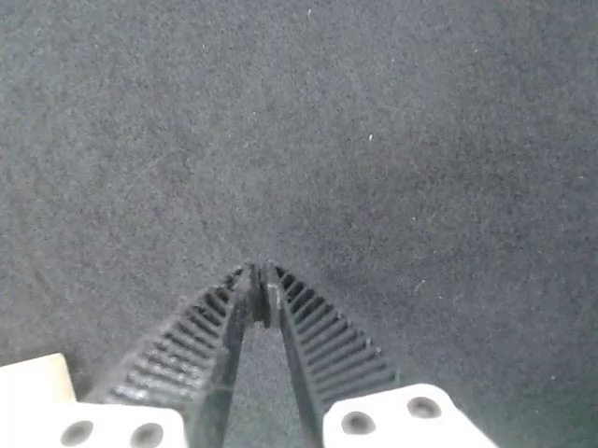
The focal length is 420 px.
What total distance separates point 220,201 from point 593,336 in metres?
0.132

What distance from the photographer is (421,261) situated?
0.142 meters

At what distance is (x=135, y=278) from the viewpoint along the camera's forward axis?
5.90 inches

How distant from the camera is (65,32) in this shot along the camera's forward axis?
15.0 centimetres

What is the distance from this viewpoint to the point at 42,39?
0.495 ft

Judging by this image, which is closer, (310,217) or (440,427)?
(440,427)

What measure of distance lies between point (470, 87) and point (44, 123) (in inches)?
5.81

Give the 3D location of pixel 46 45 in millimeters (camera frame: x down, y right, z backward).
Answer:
(-61, -88, -151)

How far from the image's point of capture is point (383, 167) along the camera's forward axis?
0.468ft

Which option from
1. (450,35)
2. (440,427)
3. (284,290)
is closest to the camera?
(440,427)

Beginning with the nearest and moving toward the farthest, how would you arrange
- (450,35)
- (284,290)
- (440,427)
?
(440,427) → (284,290) → (450,35)

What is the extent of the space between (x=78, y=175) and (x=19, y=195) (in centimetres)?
2.3

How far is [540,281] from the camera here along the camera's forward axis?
13.9cm

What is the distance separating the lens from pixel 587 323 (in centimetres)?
13.9

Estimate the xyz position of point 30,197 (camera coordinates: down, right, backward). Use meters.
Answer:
(-0.007, -0.094, -0.152)

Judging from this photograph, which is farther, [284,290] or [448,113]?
[448,113]

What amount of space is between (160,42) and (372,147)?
8.2 centimetres

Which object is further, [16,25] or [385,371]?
[16,25]

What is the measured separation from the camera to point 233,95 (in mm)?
146

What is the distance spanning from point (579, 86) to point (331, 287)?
0.105m

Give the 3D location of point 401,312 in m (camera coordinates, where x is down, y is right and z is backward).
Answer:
(0.032, 0.036, -0.143)

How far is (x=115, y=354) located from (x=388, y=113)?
0.126m

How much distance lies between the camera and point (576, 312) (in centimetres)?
13.9
